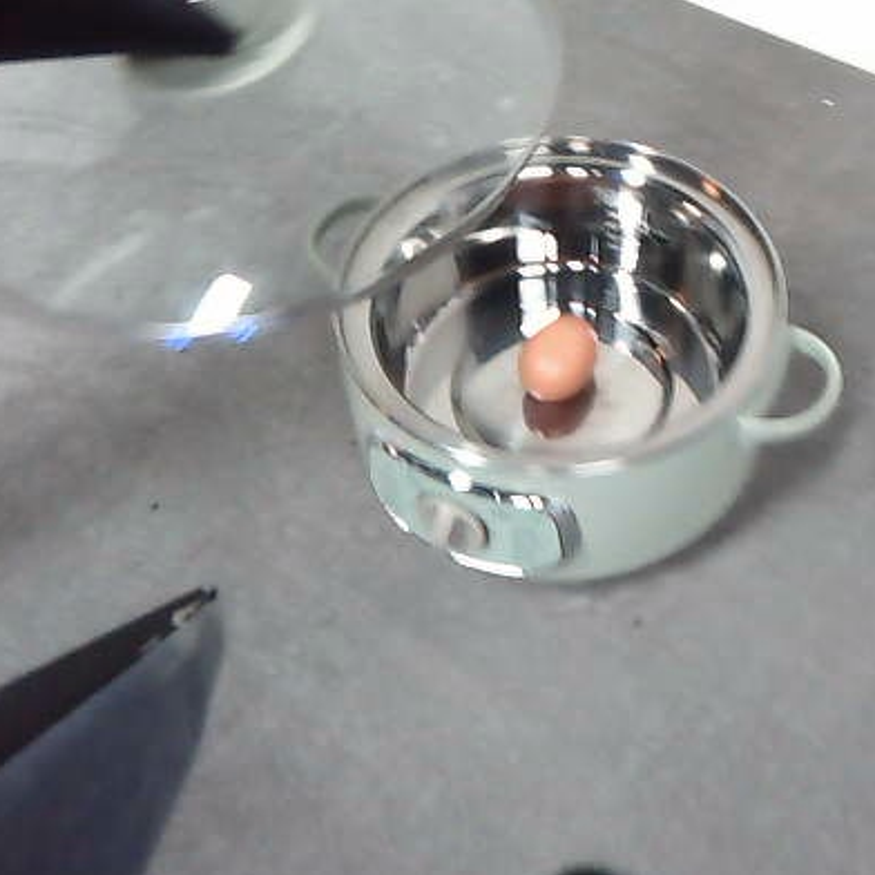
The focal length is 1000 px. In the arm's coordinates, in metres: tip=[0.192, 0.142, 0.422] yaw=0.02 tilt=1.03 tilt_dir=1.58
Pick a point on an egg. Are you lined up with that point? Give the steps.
Egg: pixel (561, 362)
Where the gripper would land if lowered vertically: below the picture
Offset right in the picture ≈ 0.000 m
Offset up in the picture ≈ 0.317 m
Picture right, in the arm's axes = (cos(yaw), sin(yaw)) = (cos(0.02), sin(0.02)) = (1.000, 0.020)
Picture up, in the arm's axes = (-sin(yaw), cos(yaw)) = (-0.020, 1.000)
Move = offset right × picture right + offset up × picture up = 0.000 × (1.000, 0.020) + 0.317 × (-0.020, 1.000) = (-0.006, 0.317) m
Goal = tip + move = (0.192, 0.142) + (-0.006, 0.317) = (0.186, 0.459) m
Length of the move = √((-0.006)² + 0.317²) = 0.317 m
Lined up (within 0.02 m)? 0.317 ≥ 0.02, so no
